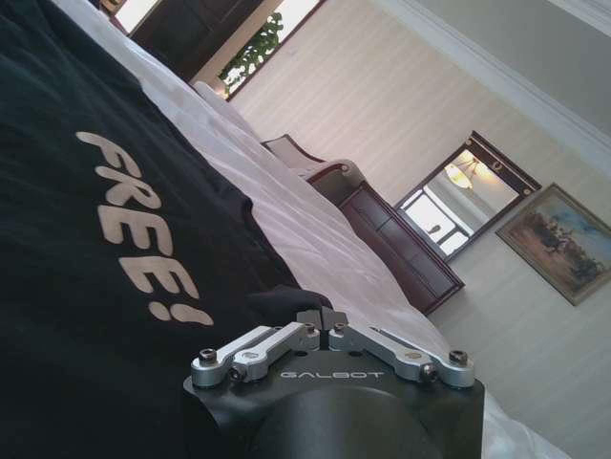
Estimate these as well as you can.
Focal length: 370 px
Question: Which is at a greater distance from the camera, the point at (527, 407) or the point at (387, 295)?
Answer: point at (527, 407)

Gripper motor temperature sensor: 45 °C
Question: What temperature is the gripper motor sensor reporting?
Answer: The gripper motor sensor reports 45 °C.

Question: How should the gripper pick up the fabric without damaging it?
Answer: Pinch a loose fold or edge gently and lift it slowly so the cloth doesn't snag or stretch.

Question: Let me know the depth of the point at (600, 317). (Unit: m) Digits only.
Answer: 2.80

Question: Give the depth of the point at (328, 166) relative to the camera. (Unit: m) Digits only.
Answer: 3.03

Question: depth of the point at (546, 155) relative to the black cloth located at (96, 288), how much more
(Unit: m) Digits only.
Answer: 2.92

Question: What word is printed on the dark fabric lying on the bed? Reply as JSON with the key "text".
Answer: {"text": "FREE!"}

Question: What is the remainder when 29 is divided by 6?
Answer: The remainder is 5.

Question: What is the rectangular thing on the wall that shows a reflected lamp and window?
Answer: It is a framed mirror.

